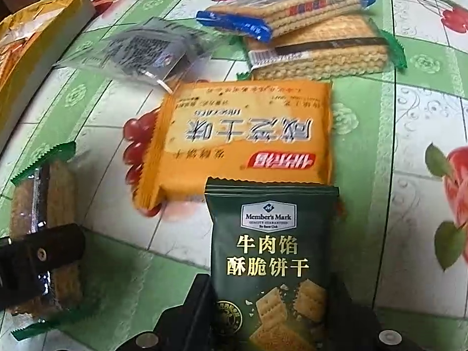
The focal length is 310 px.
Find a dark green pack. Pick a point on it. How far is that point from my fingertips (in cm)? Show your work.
Where the fingertips would meet: pixel (268, 286), depth ≈ 12.9 cm
Dark green pack: pixel (270, 251), depth ≈ 10.9 cm
Forward = object depth - fingertip depth = 10.9 - 12.9 = -2.0 cm
Right of the fingertips ≈ 0.1 cm
Down from the fingertips ≈ -1.9 cm
Distance = √(forward² + right² + down²) = √((-2.0)² + 0.1² + (-1.9)²) = 2.8 cm
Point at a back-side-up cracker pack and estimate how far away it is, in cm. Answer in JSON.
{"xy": [264, 15], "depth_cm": 14.4}
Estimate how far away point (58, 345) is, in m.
0.123
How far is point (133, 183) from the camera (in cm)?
15.8
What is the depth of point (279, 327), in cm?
10.3
